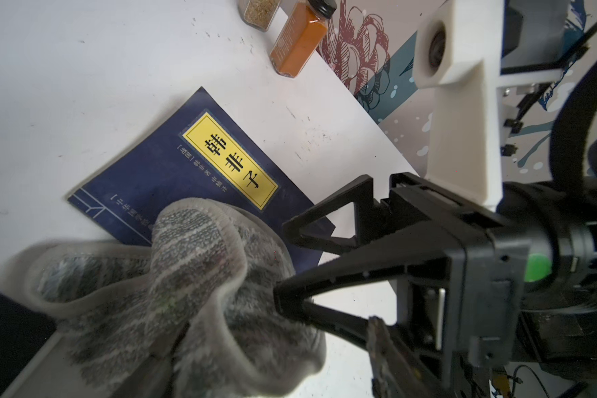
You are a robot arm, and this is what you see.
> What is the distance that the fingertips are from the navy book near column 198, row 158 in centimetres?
14.9 centimetres
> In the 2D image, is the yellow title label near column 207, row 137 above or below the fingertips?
above
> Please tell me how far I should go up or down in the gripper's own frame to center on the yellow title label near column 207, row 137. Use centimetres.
4.3 centimetres up
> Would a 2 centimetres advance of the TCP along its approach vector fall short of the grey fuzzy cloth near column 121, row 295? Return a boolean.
true
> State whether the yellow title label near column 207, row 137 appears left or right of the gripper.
left
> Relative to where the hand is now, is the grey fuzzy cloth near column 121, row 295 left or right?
left
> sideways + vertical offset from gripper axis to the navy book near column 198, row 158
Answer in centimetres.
6.9 centimetres left, then 2.9 centimetres up
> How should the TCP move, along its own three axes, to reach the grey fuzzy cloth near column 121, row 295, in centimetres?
9.4 centimetres left, then 2.2 centimetres down, then 3.6 centimetres forward
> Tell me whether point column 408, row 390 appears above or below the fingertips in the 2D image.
below
